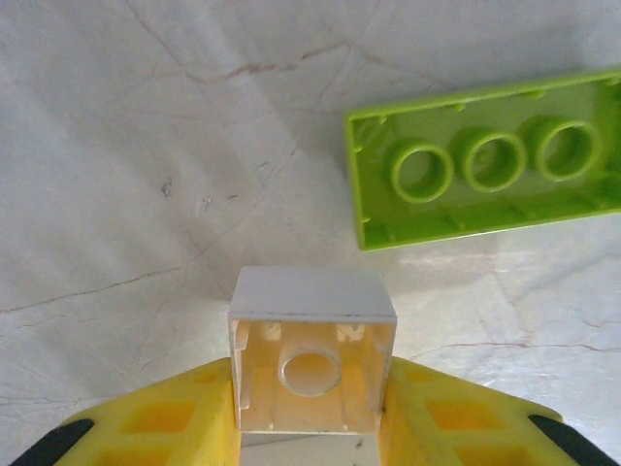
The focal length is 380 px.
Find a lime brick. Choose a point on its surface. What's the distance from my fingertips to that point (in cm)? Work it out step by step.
Where the fingertips would meet: pixel (308, 378), depth ~ 9.3 cm
Lime brick: pixel (485, 165), depth ~ 8.6 cm
Ahead = object depth - fingertip depth = 8.6 - 9.3 = -0.7 cm
Right of the fingertips ~ 4.0 cm
Down from the fingertips ~ -5.1 cm
Distance = sqrt(ahead**2 + right**2 + down**2) = sqrt((-0.7)**2 + 4.0**2 + (-5.1)**2) = 6.5 cm
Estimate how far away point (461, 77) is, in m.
0.087
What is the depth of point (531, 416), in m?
0.062
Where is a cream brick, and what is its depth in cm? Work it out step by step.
Position in the image: (312, 335)
Opposite edges: (311, 433), (312, 267)
Apparent size = sqrt((312 - 311)**2 + (433 - 267)**2) = 166 px
Real size ~ 3.7 cm
Distance = focal length * real size / apparent size = 380 * 3.7 / 166 = 8.5 cm
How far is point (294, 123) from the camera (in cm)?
9.0
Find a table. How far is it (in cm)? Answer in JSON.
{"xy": [147, 194], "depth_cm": 9.6}
